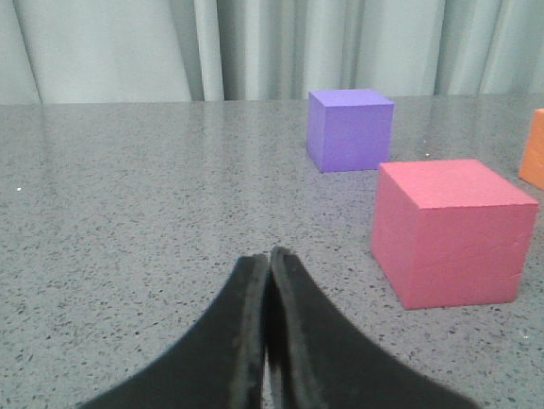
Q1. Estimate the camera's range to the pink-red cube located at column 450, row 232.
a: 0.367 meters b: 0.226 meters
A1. b

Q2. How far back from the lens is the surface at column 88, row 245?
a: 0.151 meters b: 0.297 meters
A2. b

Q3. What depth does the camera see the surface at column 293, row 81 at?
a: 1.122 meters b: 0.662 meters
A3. b

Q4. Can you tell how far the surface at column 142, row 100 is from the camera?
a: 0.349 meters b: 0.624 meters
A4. b

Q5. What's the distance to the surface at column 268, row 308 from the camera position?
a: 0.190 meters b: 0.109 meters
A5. b

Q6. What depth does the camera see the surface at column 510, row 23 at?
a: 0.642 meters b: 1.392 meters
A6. a

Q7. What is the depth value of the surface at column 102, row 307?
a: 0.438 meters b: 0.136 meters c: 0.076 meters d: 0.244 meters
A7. d

